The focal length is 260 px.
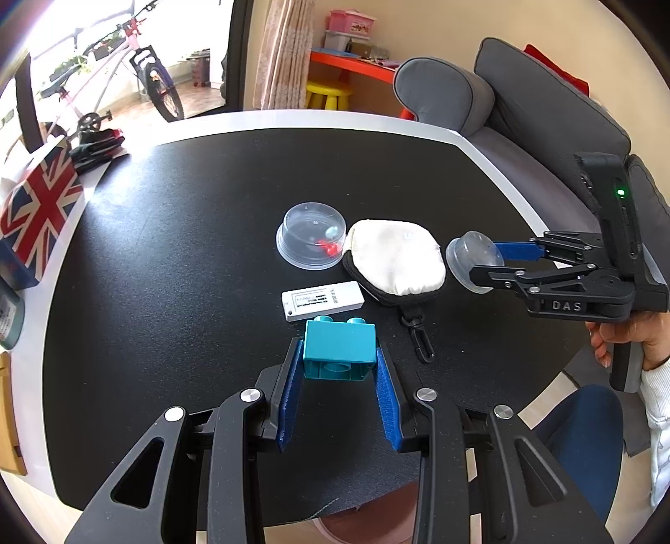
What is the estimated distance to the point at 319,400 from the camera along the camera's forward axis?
15.0 cm

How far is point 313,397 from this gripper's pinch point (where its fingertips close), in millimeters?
44

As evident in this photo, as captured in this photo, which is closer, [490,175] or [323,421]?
[323,421]

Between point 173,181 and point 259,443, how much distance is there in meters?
0.289

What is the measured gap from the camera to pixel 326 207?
0.210 meters

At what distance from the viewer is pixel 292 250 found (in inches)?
7.69

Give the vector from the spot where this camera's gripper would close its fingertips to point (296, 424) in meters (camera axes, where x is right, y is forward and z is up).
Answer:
(-0.025, 0.008, -0.051)

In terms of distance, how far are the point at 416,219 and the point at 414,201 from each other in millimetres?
32

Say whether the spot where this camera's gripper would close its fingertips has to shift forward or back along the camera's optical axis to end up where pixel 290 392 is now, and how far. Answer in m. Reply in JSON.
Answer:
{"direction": "back", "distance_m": 0.047}

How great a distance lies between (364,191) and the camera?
0.902ft

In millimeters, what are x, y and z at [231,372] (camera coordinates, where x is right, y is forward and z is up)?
(-68, 148, -56)

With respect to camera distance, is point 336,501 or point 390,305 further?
point 390,305

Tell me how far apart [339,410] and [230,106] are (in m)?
1.557

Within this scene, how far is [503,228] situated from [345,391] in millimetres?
311

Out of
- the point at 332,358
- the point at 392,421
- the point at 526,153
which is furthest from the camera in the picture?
the point at 526,153

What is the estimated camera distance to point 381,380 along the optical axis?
0.095 m

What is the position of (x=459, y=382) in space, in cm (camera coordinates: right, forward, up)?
(9.4, 17.2, -7.6)

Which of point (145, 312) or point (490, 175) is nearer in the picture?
point (145, 312)

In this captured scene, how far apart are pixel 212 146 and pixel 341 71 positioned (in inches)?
58.81

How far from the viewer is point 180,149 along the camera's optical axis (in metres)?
0.274

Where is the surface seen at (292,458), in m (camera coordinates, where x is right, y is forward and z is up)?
(-0.027, 0.127, -0.103)

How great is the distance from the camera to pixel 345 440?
13.8 centimetres

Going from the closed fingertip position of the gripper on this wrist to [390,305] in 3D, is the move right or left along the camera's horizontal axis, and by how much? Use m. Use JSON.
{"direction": "right", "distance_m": 0.040}

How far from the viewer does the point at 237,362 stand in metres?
0.152

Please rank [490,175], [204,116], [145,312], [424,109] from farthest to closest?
[424,109]
[490,175]
[204,116]
[145,312]

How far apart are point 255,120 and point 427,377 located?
1.391 ft

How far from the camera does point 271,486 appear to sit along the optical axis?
0.373 ft
